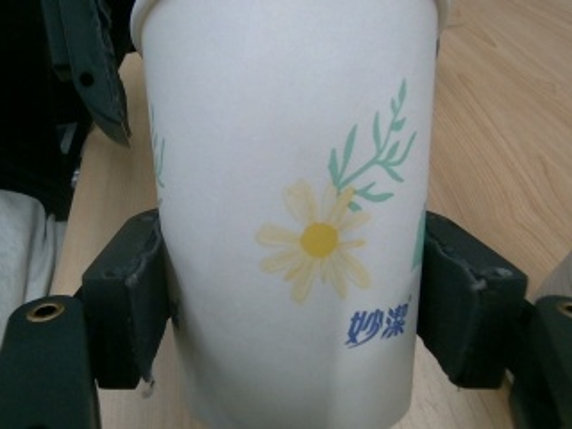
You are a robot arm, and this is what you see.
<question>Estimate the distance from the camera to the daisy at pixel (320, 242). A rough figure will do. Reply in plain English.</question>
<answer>It's 0.07 meters away.</answer>
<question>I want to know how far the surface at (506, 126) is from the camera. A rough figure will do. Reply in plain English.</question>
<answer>Depth: 0.32 meters.</answer>
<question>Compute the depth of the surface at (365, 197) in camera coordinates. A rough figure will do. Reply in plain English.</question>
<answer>Depth: 0.07 meters.</answer>
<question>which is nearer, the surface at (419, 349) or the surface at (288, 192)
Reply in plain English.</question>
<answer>The surface at (288, 192), I think.</answer>
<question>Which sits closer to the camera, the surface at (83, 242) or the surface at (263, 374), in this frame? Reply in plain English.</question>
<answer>Should be the surface at (263, 374).</answer>
